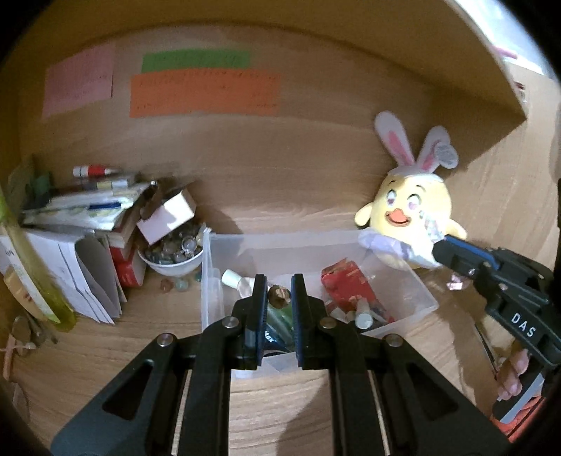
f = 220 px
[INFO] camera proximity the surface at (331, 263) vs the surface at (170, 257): The surface at (170, 257)
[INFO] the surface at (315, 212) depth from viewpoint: 0.392 m
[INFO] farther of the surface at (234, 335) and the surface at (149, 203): The surface at (149, 203)
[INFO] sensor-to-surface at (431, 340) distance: 0.228 m
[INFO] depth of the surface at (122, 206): 0.177 m
